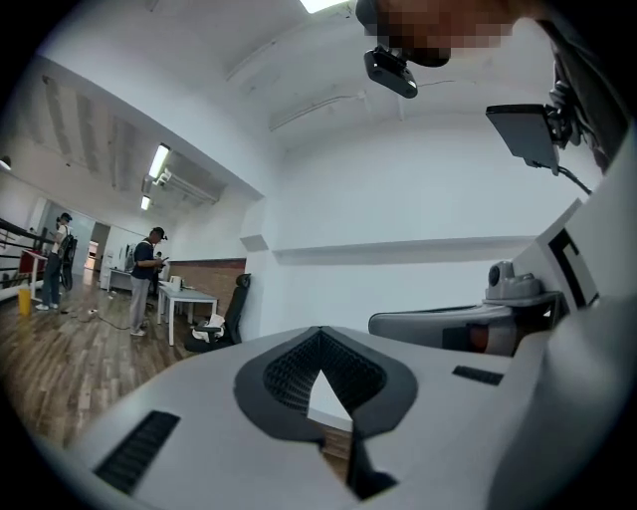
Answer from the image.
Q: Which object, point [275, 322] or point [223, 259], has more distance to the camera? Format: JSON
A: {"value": "point [223, 259]"}
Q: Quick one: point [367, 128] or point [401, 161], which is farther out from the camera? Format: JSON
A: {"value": "point [367, 128]"}
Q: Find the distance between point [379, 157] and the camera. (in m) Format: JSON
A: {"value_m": 1.35}
